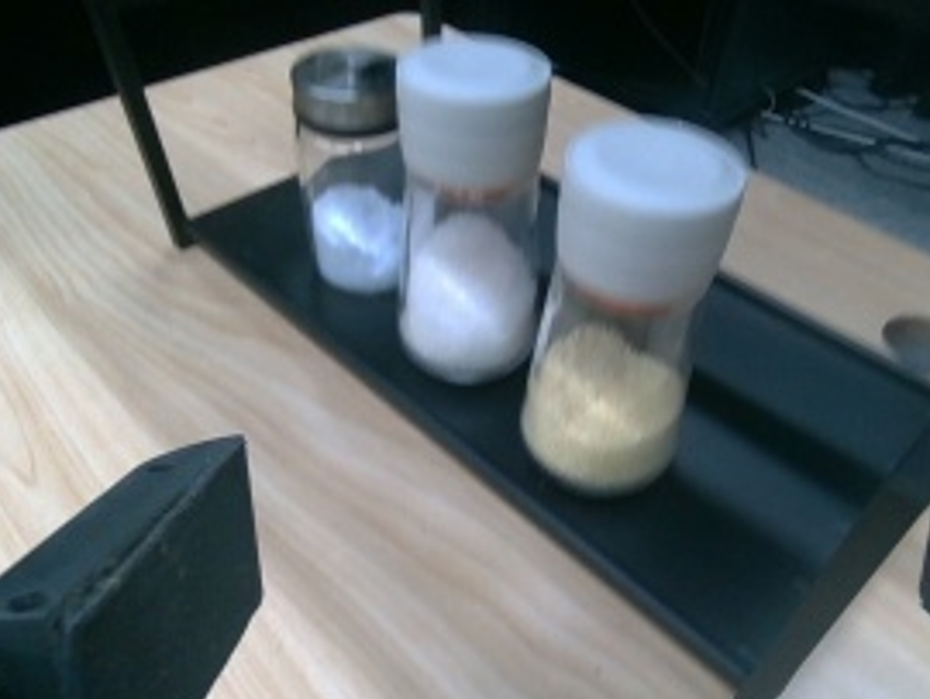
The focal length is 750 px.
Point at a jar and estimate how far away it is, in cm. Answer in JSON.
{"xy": [656, 177], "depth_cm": 21.5}
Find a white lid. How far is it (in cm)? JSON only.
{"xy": [473, 80], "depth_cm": 25.0}
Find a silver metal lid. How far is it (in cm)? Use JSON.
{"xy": [342, 77], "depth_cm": 31.1}
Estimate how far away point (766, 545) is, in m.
0.28
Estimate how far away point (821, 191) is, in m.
1.79
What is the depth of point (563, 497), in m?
0.29
